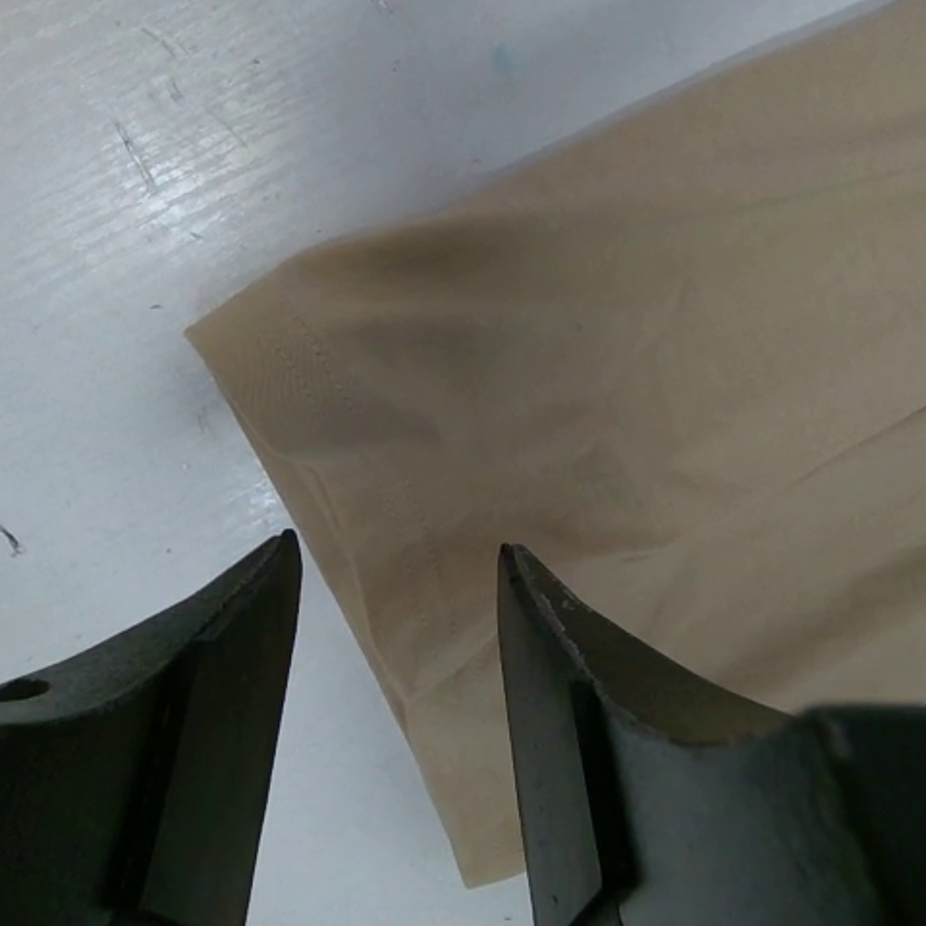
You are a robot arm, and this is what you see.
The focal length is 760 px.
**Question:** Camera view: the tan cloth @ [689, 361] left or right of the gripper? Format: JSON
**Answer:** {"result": "right"}

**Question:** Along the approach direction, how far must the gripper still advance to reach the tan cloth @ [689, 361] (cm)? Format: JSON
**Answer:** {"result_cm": 7.4}

